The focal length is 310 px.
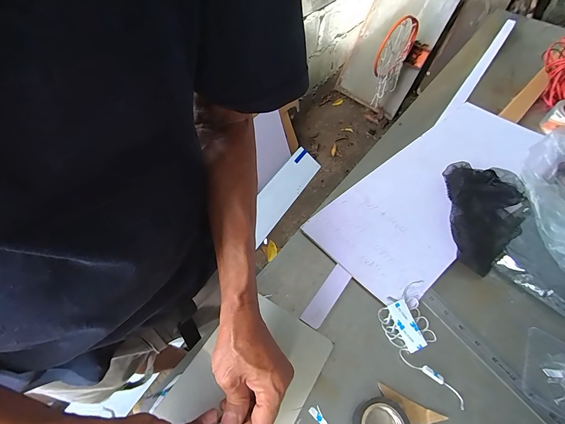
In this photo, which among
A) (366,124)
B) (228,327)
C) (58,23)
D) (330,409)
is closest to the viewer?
(58,23)

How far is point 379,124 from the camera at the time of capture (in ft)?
6.212

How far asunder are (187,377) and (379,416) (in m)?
0.232

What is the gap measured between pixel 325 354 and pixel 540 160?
0.535m

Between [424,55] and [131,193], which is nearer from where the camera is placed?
[131,193]

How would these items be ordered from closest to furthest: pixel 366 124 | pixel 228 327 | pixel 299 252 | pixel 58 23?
pixel 58 23
pixel 228 327
pixel 299 252
pixel 366 124

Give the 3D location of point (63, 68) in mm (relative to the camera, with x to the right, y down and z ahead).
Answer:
(-123, -80, 174)

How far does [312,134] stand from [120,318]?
1700 millimetres

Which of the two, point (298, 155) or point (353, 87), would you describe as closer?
point (298, 155)

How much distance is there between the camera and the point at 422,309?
439 millimetres

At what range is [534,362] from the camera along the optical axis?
1.327 ft

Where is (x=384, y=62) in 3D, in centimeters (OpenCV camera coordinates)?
(52.8, -77.0, 159.7)

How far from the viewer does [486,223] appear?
48.3cm

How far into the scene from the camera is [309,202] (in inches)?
60.45

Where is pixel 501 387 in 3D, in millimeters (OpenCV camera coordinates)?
(275, 220, 387)

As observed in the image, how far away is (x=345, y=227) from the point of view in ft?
1.671

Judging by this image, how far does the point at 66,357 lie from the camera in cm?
28.2

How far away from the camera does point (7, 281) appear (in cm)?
21.7

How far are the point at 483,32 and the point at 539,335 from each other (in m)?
1.041

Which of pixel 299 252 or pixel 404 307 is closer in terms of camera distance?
pixel 404 307

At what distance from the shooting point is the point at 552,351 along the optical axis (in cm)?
41.3

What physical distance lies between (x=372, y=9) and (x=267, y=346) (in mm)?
2070

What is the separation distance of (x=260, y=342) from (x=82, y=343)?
0.162 metres
